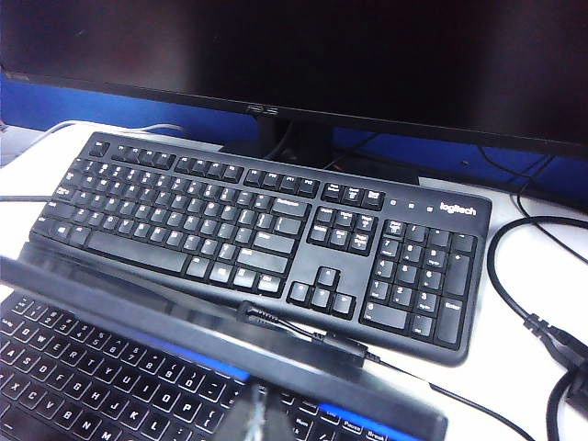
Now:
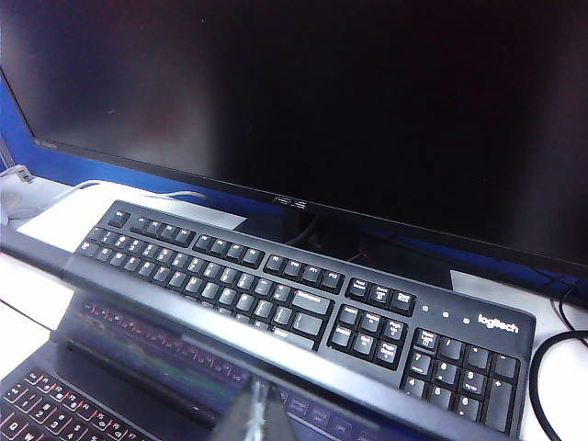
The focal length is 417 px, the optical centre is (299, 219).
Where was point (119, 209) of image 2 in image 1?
[98, 139]
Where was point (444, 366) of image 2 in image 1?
[410, 247]
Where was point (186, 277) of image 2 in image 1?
[171, 195]
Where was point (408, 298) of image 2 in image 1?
[377, 195]
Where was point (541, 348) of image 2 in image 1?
[499, 232]
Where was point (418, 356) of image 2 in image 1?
[387, 242]
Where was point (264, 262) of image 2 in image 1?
[243, 176]
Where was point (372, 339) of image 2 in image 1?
[346, 232]
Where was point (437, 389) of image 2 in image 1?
[404, 266]
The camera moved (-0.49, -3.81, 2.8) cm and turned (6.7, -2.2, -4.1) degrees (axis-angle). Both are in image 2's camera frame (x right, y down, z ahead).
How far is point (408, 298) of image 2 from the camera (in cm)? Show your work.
Same point in image 1: (377, 195)
Lens distortion: small
With the camera's turn undone = (377, 195) rotated by (-6.7, 2.2, 4.1) degrees = (394, 250)
Disparity in y = 250 − 298 = -48 px
Pixels from centre = 250 − 219 = 31 px
Depth = (focal length × move down − pixels from centre × move ahead) / disparity = (417 × (-3.81) − 31 × 2.8) / (-48) = (-1588.77 − 86.8) / (-48) = -1675.57 / (-48) = 34.9 cm
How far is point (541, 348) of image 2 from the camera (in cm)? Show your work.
Same point in image 1: (499, 232)
Lens distortion: small
With the camera's turn undone = (499, 232) rotated by (-6.7, 2.2, 4.1) degrees = (519, 297)
Disparity in y = 297 − 348 = -51 px
Pixels from centre = 297 − 219 = 78 px
Depth = (focal length × move down − pixels from centre × move ahead) / disparity = (417 × (-3.81) − 78 × 2.8) / (-51) = (-1588.77 − 218.4) / (-51) = -1807.17 / (-51) = 35.4 cm
